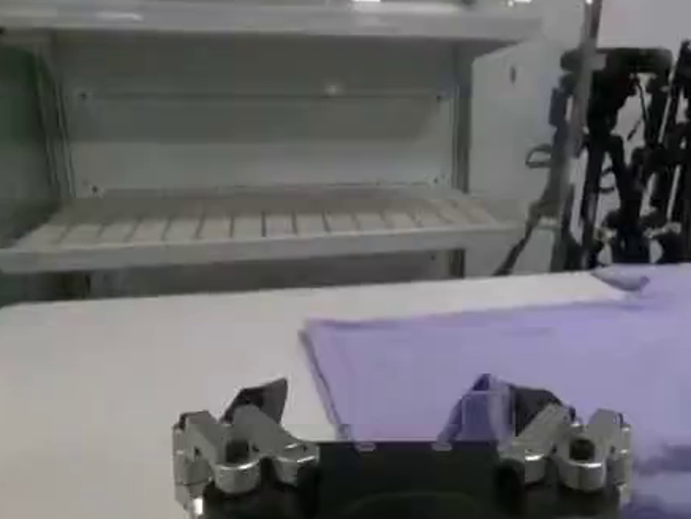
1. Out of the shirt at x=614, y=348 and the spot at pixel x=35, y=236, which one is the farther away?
From the camera's viewpoint, the farther of the shirt at x=614, y=348 and the spot at pixel x=35, y=236 is the spot at pixel x=35, y=236.
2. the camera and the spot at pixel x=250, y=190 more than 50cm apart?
Yes
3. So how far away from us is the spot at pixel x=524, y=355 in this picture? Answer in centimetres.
The range from the camera to the spot at pixel x=524, y=355 is 41.3cm.
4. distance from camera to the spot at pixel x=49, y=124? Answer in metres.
From the viewpoint of this photo, the spot at pixel x=49, y=124 is 1.108m away.
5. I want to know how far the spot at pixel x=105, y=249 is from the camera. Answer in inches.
The spot at pixel x=105, y=249 sits 34.1in from the camera.
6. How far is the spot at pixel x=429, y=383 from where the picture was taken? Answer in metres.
The distance between the lens and the spot at pixel x=429, y=383 is 0.375m.
